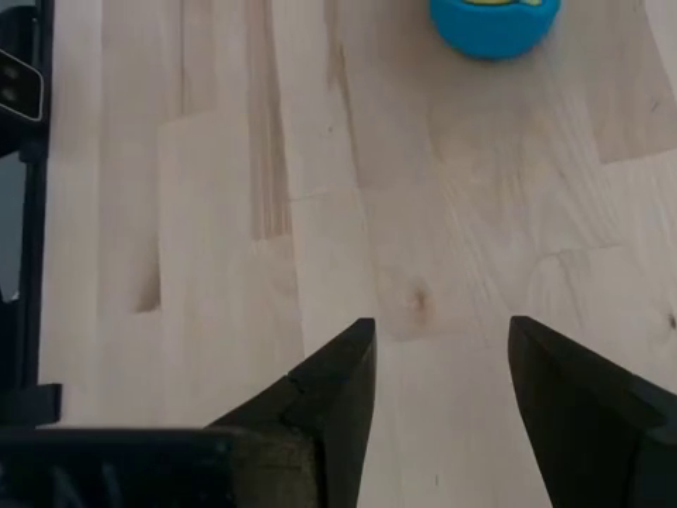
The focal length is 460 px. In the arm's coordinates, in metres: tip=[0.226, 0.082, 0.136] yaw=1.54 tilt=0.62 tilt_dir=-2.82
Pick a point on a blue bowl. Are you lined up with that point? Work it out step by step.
Blue bowl: at (494, 33)
Where the gripper would land if lowered vertically: (481, 348)
Gap right in the image ≈ 0.015 m
Gap up in the image ≈ 0.169 m
Image right, in the arm's axes = (cos(yaw), sin(yaw)) = (cos(1.54), sin(1.54)) = (0.031, 1.000)
Image up, in the arm's axes = (-sin(yaw), cos(yaw)) = (-1.000, 0.031)
Move = gap right × image right + gap up × image up = 0.015 × (0.031, 1.000) + 0.169 × (-1.000, 0.031) = (-0.169, 0.020) m
New position = tip + move = (0.226, 0.082) + (-0.169, 0.020) = (0.057, 0.102) m
Distance to move = √((-0.169)² + 0.020²) = 0.170 m
Lined up (within 0.02 m)? 0.170 ≥ 0.02, so no
